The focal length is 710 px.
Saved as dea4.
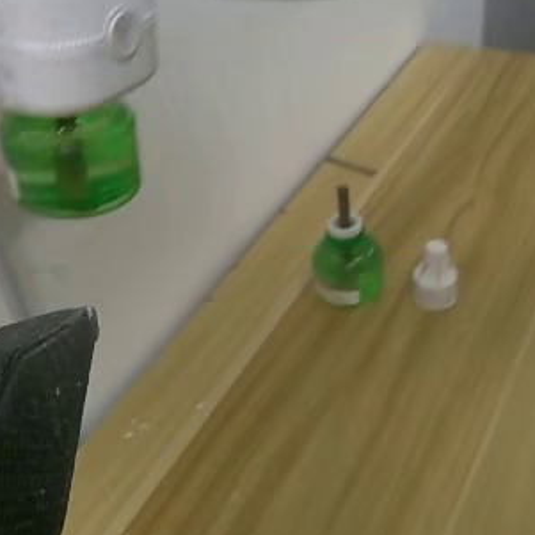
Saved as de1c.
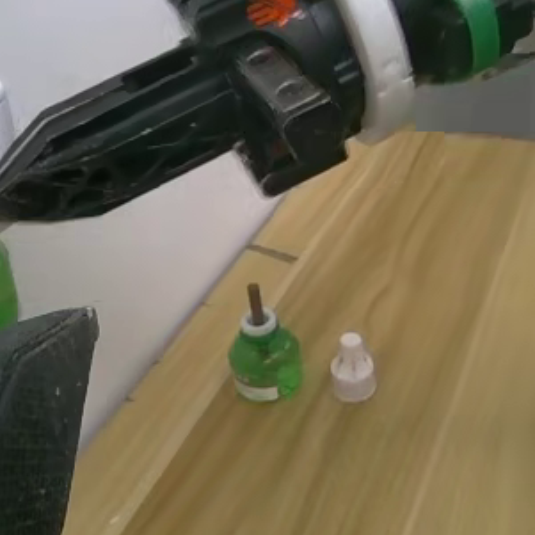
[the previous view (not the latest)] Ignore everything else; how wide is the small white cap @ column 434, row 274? 26 mm.
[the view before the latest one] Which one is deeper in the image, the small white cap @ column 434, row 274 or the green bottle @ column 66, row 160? The small white cap.
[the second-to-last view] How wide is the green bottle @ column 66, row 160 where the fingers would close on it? 38 mm.
